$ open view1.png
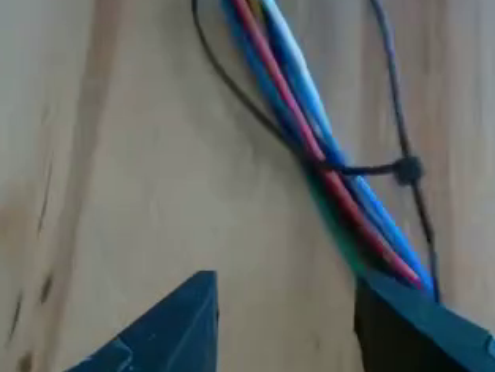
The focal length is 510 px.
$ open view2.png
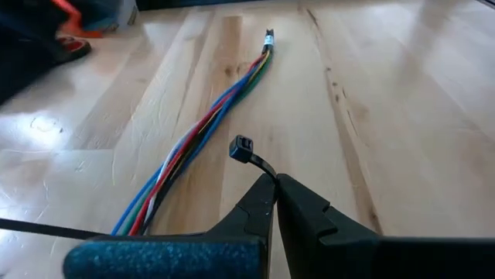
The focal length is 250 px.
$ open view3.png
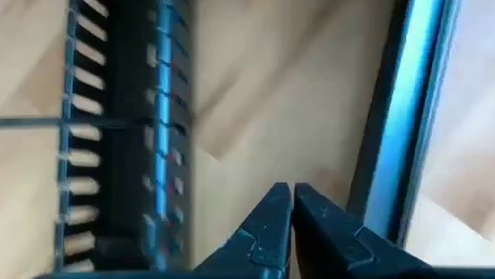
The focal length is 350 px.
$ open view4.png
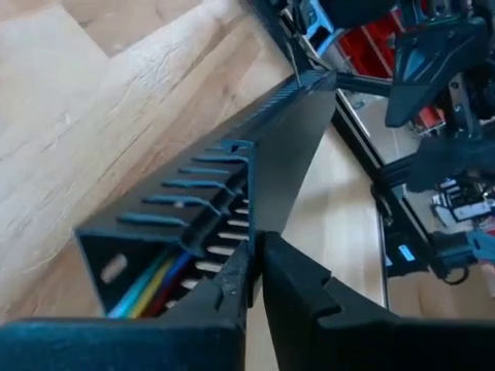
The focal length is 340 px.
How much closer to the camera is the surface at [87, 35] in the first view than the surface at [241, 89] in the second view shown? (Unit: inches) 2.5
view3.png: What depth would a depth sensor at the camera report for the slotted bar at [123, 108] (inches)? 8.1
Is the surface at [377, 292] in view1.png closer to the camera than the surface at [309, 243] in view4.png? Yes.
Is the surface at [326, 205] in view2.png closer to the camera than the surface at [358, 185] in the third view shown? Yes.
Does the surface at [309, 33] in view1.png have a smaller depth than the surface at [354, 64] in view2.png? Yes.
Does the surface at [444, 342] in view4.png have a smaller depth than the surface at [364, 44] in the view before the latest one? Yes.
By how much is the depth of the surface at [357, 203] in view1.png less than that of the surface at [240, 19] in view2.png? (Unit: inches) 8.2
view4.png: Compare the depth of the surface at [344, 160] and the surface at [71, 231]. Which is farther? surface at [344, 160]
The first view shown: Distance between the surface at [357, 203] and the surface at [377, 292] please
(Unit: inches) 2.4
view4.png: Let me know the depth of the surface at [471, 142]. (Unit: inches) 11.4
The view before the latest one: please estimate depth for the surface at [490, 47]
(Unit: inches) 7.0
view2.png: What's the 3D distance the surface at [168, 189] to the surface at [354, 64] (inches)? 8.3
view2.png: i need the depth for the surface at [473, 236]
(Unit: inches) 4.9
